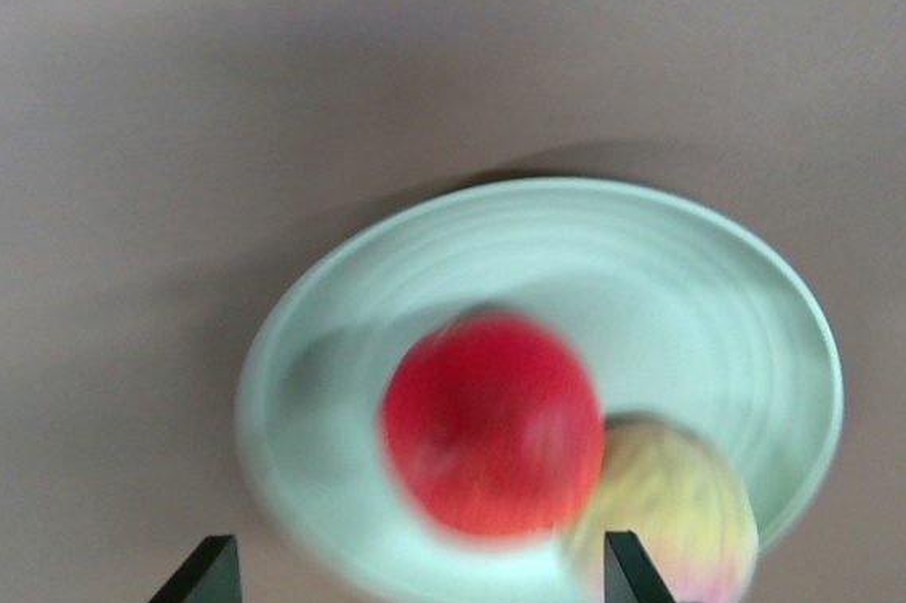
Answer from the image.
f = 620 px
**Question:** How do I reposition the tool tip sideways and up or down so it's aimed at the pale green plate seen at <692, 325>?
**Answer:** 3.9 in right / 1.9 in up.

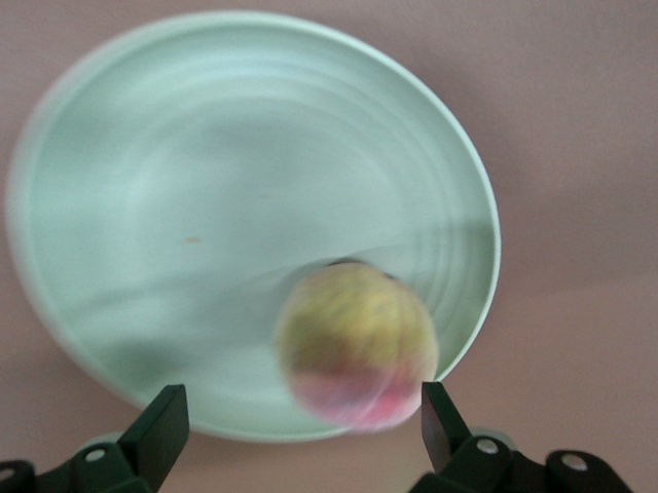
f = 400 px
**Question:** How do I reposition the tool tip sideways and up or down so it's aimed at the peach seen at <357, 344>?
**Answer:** 0.9 in right / 0.7 in up.

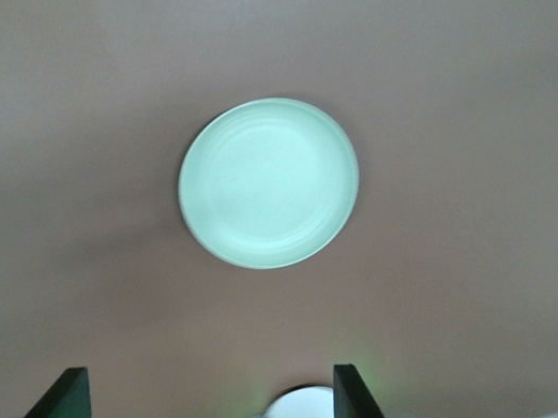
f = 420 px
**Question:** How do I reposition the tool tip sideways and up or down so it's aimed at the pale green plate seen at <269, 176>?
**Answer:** 2.1 in right / 2.9 in up.

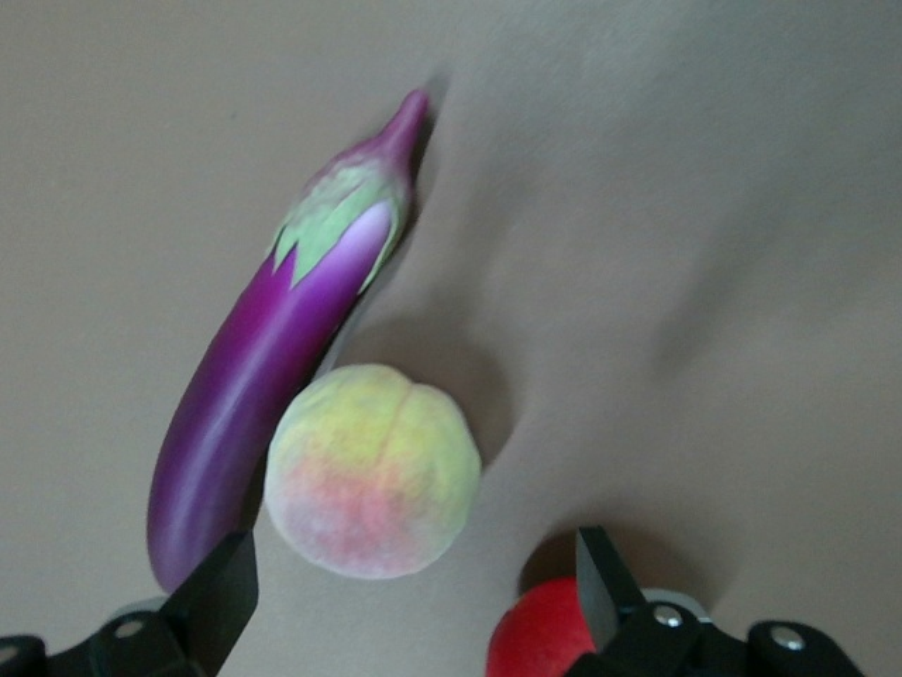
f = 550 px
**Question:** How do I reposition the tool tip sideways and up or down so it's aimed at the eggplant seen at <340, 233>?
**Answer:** 1.1 in left / 3.7 in up.

